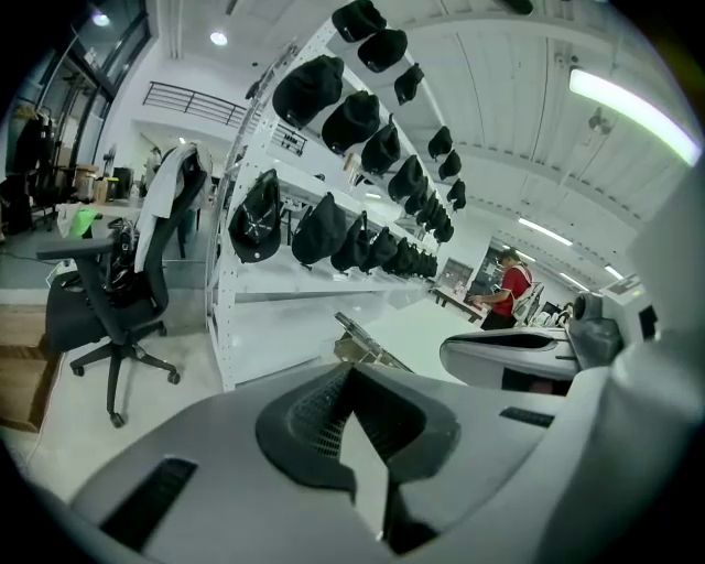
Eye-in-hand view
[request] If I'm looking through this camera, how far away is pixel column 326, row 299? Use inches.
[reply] 66.2 inches
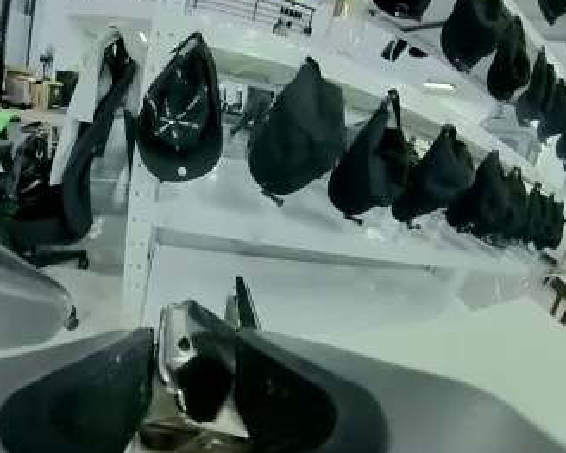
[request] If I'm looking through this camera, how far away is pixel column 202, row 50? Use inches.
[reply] 13.8 inches
